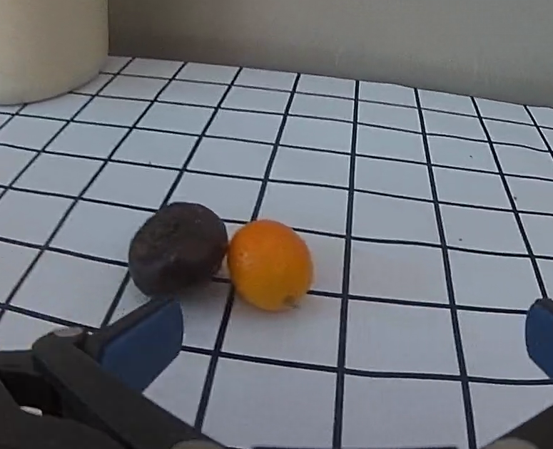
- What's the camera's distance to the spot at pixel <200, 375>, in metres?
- Around 0.189 metres.
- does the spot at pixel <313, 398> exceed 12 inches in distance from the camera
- No.
